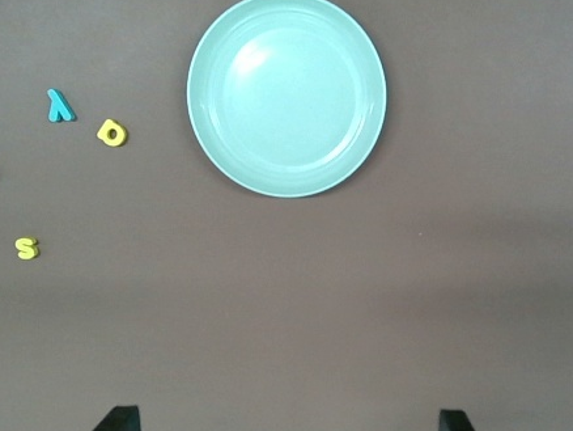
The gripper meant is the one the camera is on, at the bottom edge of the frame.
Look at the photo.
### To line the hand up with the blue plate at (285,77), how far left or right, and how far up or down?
left by 2.9cm and up by 18.0cm

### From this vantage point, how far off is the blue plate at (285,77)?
51.9cm

